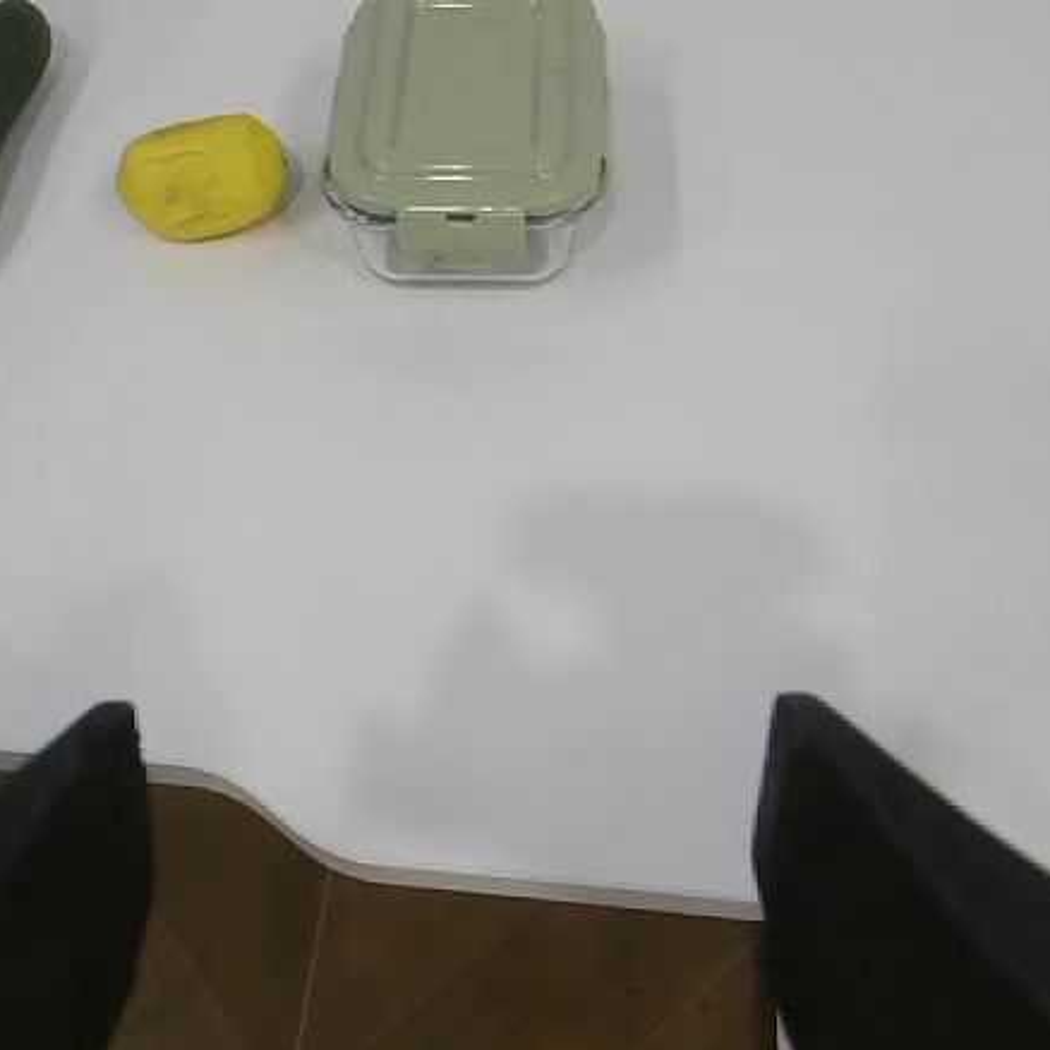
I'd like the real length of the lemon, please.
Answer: 0.067 m
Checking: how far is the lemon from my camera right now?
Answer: 0.470 m
